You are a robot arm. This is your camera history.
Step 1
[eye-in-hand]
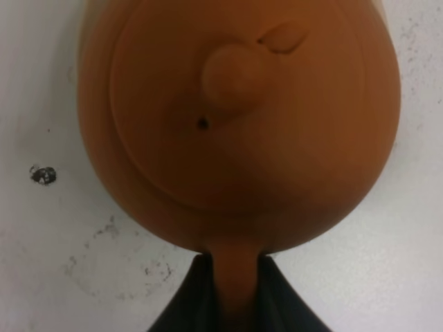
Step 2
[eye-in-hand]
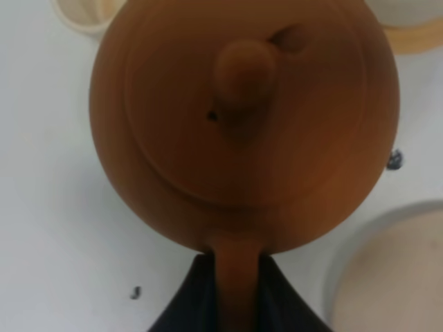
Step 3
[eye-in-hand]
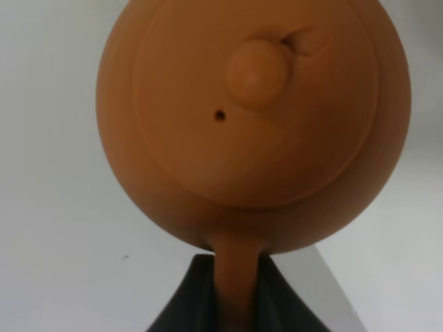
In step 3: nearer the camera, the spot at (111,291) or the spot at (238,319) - the spot at (238,319)
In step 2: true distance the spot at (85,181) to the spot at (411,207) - 0.211 metres
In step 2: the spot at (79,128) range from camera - 0.303 metres
